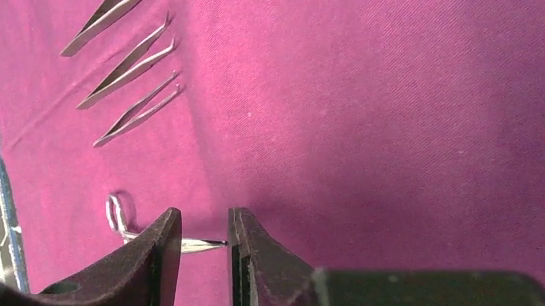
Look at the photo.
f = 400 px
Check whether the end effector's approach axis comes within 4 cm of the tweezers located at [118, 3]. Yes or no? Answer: no
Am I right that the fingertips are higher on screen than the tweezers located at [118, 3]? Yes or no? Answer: no
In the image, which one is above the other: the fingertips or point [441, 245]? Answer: the fingertips
